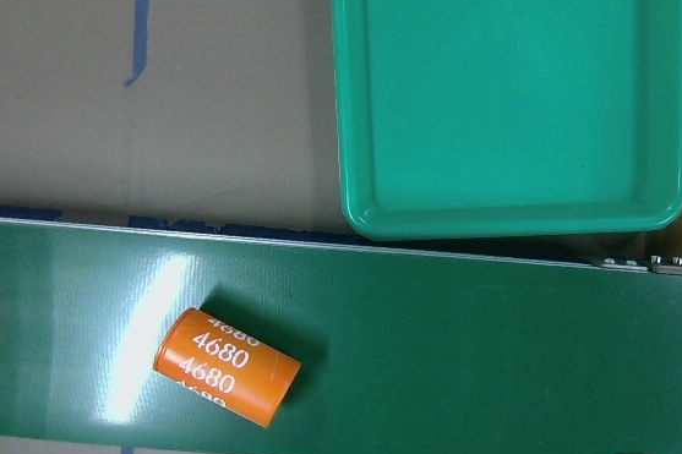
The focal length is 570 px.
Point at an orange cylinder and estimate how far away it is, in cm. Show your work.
Position in the image: (208, 356)
Endpoints: (166, 334), (283, 396)
Span in pixels = √((283 − 166)² + (396 − 334)²) = 132 px
Actual span ≈ 8.4 cm
Distance from the camera = focal length × actual span ÷ span in pixels = 570 × 8.4 ÷ 132 = 36.3 cm
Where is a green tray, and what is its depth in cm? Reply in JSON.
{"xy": [516, 103], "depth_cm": 42.4}
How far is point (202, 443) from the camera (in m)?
0.40
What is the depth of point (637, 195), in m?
0.43
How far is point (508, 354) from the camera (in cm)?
38.5
